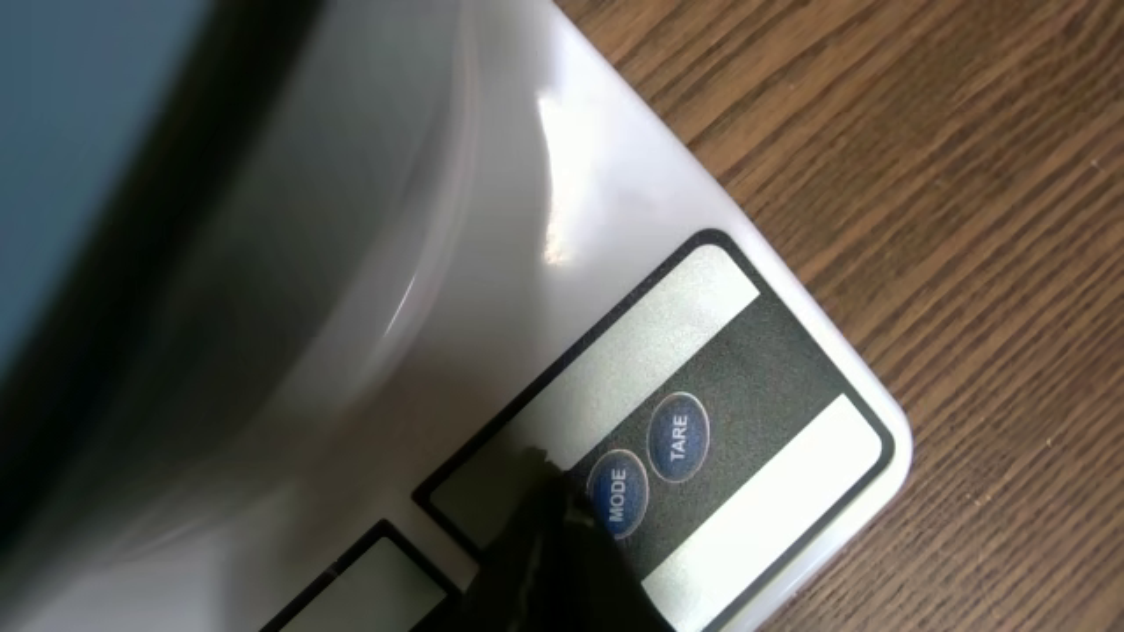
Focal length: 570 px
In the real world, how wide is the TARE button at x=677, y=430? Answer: roughly 0.4 in
